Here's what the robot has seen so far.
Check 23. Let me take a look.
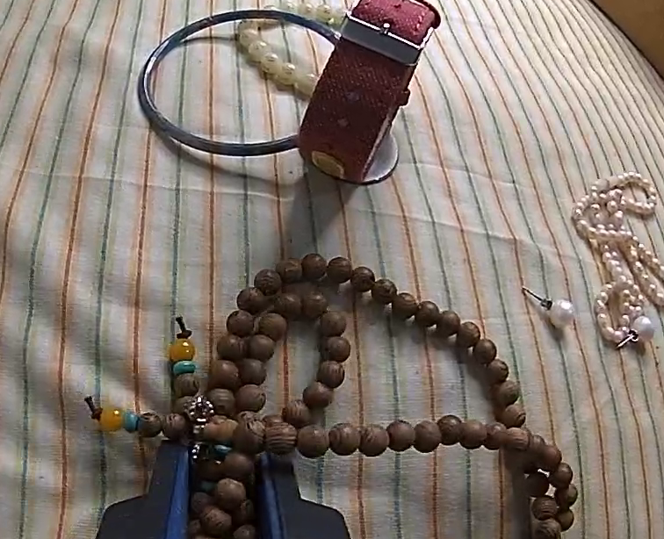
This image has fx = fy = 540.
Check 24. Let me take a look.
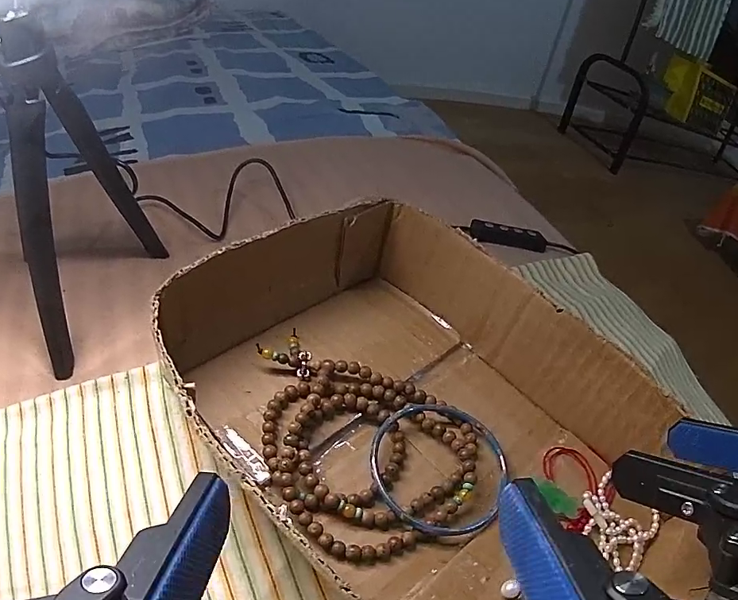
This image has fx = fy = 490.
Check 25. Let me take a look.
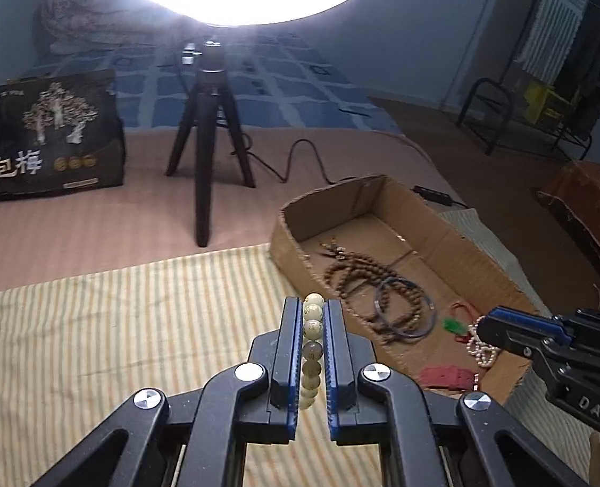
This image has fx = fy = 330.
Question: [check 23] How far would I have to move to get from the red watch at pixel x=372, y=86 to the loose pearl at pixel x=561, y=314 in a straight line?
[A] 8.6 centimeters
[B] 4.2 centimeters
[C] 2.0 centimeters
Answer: [A]

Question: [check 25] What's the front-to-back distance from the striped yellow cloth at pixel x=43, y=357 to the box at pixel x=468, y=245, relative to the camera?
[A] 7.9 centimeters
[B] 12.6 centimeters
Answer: [B]

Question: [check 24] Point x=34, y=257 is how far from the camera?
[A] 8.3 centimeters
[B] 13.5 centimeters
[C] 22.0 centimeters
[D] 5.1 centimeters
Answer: [C]

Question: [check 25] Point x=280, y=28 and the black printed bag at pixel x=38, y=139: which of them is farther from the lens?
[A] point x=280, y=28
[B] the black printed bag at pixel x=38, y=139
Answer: [A]

